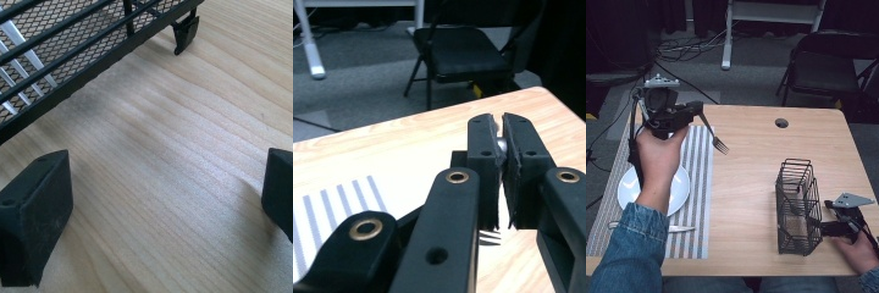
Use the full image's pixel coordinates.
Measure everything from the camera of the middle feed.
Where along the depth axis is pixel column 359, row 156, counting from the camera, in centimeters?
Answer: 48.3 centimeters
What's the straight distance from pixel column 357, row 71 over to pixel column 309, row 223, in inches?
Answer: 62.1 inches
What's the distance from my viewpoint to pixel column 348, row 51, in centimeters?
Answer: 196.3 centimeters
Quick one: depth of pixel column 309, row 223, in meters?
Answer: 0.395 meters
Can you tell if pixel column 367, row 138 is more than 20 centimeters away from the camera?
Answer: Yep
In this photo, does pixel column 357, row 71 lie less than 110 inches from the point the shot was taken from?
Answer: Yep
